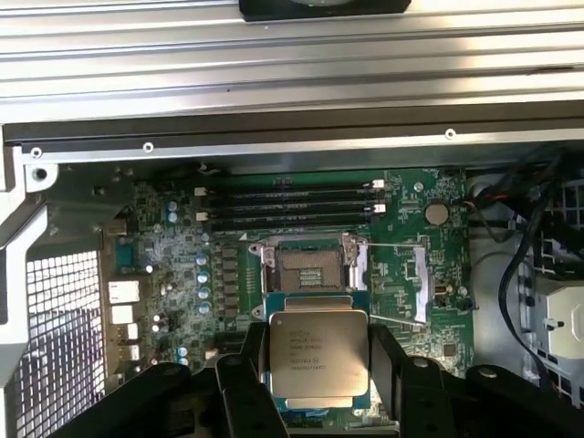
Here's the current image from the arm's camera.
Query: If I'm looking through this camera, how far away is the cpu located at [318, 359], in centimeters? Tell me briefly.
Result: The cpu located at [318, 359] sits 13.9 centimetres from the camera.
Query: i need the depth for the socket located at [310, 270]
Report lengths in centimeters. Use a full sentence.
Result: Seen from the camera, the socket located at [310, 270] lies at a depth of 31.0 centimetres.
Query: how far away is the point at [365, 46] from the camera in this shot
Report lengths in centimeters. Use a full sentence.
Result: The picture puts the point at [365, 46] at a depth of 34.2 centimetres.
Query: Would you say the point at [422, 25] is behind the point at [314, 160], depth-wise, from the camera's view?
Result: Yes.
Query: Find which of the point at [476, 73] and the point at [153, 156] lies farther from the camera. Use a full sentence.
Result: Checking the point at [476, 73] against the point at [153, 156], the farther from the camera turns out to be the point at [476, 73].
Query: Kindly provide the distance between the socket located at [310, 270] and the point at [476, 73]. Report lengths in centimeters. Use a full sentence.
Result: The vector from the socket located at [310, 270] to the point at [476, 73] has a length of 24.7 centimetres.
Query: how far away is the point at [339, 287] from the camera in this shot
Report lengths in centimeters. Use a full sentence.
Result: The picture puts the point at [339, 287] at a depth of 31.2 centimetres.
